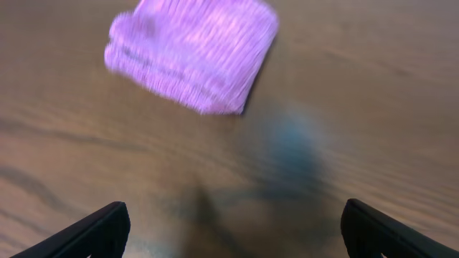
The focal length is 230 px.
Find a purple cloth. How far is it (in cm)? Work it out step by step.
Location: (188, 46)
Edge pixels: (126, 12), (259, 69)
Size in the image = √((259 - 126)² + (69 - 12)²) = 145 px
Actual size ≈ 14.6 cm
Distance from the camera = focal length × actual size / size in the image = 230 × 14.6 / 145 = 23.2 cm
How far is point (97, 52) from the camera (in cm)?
26.1
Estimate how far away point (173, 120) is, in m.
0.23
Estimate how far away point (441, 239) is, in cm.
18.9
